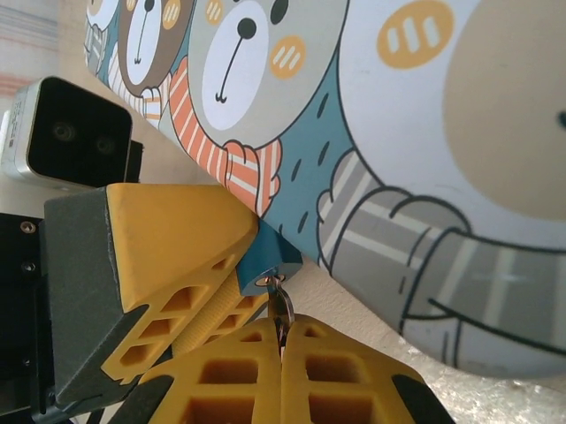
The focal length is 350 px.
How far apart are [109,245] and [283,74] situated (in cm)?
5.9

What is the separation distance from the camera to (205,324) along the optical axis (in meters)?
0.114

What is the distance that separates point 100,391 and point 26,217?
6.5cm

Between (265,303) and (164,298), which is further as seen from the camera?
(265,303)

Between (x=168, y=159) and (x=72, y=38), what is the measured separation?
0.341 metres

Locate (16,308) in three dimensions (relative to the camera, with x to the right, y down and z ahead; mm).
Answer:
(-84, 31, 109)

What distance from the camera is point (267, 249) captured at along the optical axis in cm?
9.8

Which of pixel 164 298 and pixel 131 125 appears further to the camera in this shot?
pixel 131 125

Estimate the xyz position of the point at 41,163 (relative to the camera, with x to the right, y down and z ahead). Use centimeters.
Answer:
(-9.4, -1.8, 13.5)

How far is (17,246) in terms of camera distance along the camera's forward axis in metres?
0.115

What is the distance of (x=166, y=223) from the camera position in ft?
0.285

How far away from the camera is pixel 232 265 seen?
96 mm

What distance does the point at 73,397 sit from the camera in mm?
92

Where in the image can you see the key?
(281, 306)

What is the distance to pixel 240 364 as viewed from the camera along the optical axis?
0.237ft

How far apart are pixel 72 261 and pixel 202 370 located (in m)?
0.050

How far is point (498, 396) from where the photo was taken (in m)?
0.099
